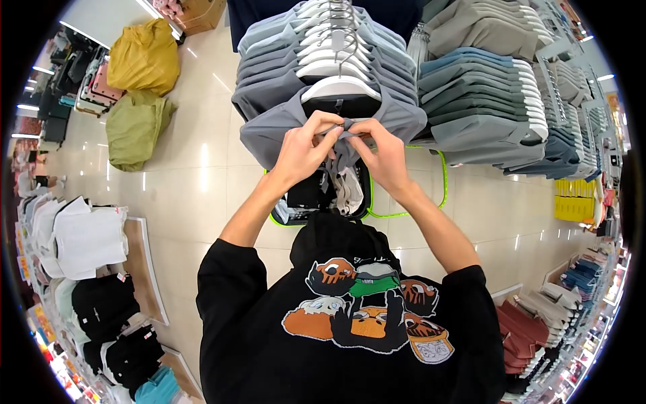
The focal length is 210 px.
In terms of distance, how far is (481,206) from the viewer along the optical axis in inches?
62.39

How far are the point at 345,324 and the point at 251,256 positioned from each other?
0.811 ft

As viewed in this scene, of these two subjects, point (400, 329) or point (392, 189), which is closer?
point (400, 329)

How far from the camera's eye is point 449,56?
434mm

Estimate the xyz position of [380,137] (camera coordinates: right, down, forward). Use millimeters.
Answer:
(90, -98, 295)

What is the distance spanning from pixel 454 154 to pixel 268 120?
998 mm

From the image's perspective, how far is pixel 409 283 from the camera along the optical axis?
0.38 meters

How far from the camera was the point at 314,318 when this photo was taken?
0.27 metres

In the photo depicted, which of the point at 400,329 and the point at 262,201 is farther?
the point at 262,201

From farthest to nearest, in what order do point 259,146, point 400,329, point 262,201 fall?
1. point 259,146
2. point 262,201
3. point 400,329

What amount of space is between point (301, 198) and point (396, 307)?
89.9 centimetres

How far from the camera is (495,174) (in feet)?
4.80

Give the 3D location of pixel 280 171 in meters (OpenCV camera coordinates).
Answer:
(-0.066, -0.049, 0.334)

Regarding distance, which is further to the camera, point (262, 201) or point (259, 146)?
point (259, 146)

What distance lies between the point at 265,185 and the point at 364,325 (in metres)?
0.27

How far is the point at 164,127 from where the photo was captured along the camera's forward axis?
1.30m

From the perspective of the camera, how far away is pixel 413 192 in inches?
13.18

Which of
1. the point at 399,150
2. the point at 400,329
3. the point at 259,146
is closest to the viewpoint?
the point at 400,329

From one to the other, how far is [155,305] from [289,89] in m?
2.47

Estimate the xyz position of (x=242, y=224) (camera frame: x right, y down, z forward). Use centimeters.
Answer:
(-13.6, 4.0, 34.0)

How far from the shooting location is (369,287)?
33.1 cm

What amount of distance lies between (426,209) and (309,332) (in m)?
0.28

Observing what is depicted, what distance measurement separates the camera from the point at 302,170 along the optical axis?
33.0 centimetres
